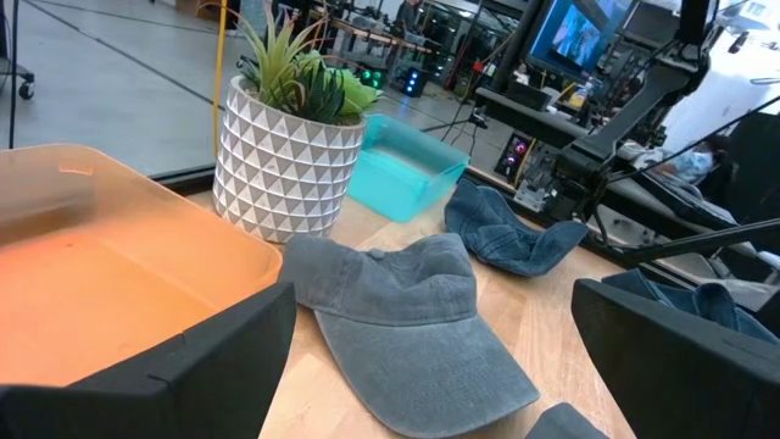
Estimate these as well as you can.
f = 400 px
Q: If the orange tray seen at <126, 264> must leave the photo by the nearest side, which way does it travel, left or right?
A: left
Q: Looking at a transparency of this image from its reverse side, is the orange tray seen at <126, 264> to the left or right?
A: right
